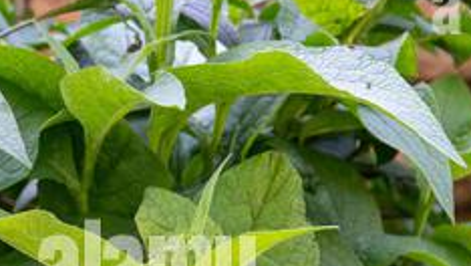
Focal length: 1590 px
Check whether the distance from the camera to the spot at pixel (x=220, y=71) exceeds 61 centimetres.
yes
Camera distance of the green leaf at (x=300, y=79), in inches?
34.7 inches
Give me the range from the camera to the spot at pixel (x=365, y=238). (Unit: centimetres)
107.5 centimetres
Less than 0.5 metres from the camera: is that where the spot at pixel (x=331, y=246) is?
no
